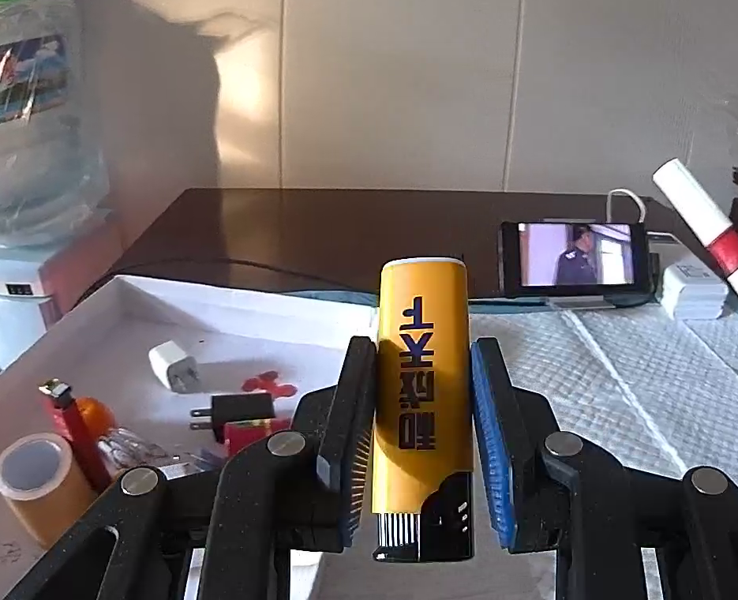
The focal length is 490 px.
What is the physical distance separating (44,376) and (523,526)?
1.193 ft

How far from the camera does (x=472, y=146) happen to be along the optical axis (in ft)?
2.535

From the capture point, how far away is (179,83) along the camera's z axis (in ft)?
2.363

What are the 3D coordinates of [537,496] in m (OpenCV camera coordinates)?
(0.027, 0.034, 0.074)

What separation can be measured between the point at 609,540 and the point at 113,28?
0.924 metres

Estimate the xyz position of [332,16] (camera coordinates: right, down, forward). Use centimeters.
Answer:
(-6.7, -44.1, 67.1)

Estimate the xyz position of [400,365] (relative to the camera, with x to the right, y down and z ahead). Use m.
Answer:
(0.007, 0.016, 0.115)

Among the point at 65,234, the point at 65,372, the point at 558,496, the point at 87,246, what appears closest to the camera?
the point at 558,496

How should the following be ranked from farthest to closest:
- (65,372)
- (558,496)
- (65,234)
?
1. (65,234)
2. (65,372)
3. (558,496)

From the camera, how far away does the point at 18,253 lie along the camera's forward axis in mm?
605

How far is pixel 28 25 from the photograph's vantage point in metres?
0.476

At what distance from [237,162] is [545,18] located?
575mm

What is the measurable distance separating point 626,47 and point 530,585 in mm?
829

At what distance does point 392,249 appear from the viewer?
1.847ft

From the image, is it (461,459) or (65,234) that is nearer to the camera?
(461,459)

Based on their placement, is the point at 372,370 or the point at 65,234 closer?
the point at 372,370

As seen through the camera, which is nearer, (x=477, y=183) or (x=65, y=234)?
(x=65, y=234)

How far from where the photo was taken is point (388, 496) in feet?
0.334

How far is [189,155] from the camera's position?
30.76 inches

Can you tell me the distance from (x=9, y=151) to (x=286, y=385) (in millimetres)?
564

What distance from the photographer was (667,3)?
2.048 feet

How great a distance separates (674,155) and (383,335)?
0.907m

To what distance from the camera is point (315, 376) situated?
1.173ft
